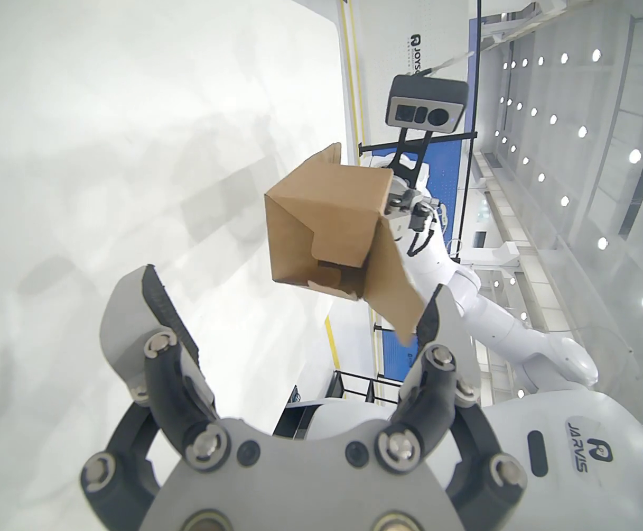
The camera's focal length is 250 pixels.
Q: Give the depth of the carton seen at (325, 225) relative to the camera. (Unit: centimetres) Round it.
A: 18 cm
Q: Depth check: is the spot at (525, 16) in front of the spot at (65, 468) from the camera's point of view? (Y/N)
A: N
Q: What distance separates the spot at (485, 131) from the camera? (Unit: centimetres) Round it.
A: 609 cm
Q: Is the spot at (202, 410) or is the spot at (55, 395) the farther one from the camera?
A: the spot at (55, 395)
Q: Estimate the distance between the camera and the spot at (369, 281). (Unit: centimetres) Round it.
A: 19 cm
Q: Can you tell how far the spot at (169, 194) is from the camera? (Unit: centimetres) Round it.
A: 21 cm
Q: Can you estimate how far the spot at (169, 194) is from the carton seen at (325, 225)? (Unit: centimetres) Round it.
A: 14 cm
